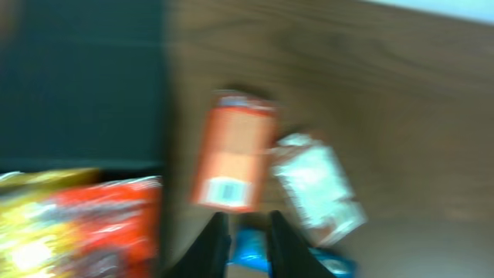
Q1. Should the arm shift up or down, in the image from its camera, to be aimed at the blue packet located at (249, 257)?
A1. Down from the camera's view.

Q2. How far must the end effector move forward until its tips are level with the blue packet located at (249, 257)?
A2. 0.152 m forward.

Q3. What's the left-right separation from the fingertips to the blue packet located at (249, 257)?
A3. I'd say 0.005 m to the right.

